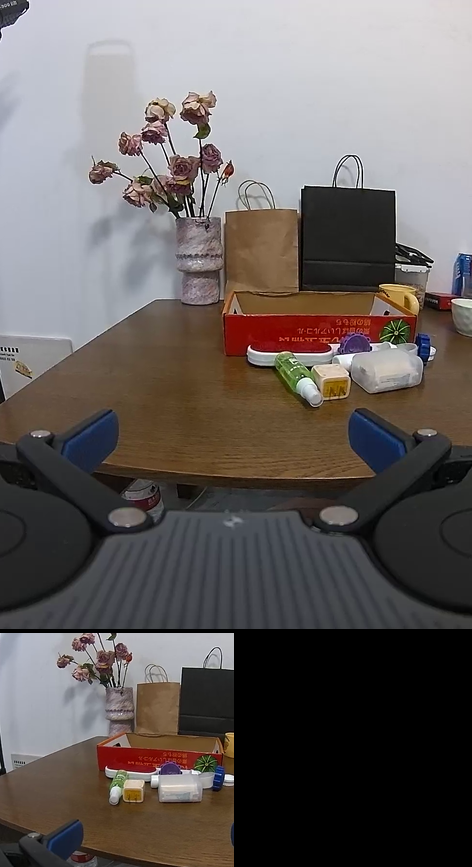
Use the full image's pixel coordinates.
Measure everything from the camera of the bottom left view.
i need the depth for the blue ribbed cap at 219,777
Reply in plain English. 453 mm or so.
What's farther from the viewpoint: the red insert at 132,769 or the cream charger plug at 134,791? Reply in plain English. It would be the red insert.
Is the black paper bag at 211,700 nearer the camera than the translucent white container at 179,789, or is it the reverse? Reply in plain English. The translucent white container, it seems.
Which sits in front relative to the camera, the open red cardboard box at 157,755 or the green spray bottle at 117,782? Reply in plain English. The green spray bottle, I think.
